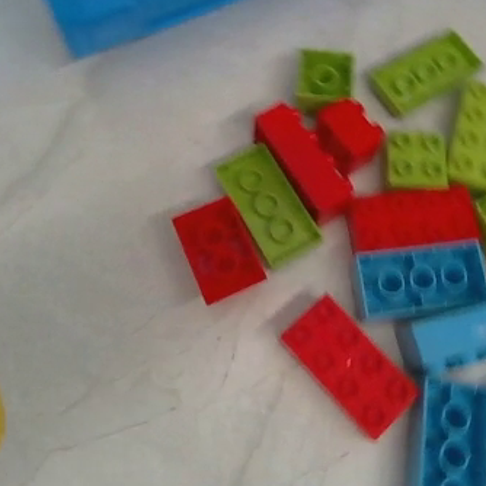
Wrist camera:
From the fingertips, how far forward (along the gripper axis) is the lime brick at (281, 229)? Tell me briefly. Approx. 19.0 centimeters.
Q: lateral offset of the red lego at (331, 345) from the end effector's fingertips. Tell me briefly. About 2.4 centimeters right.
What's the remaining forward stroke to the red lego at (331, 345)? Tell me briefly. 14.1 centimeters or so.
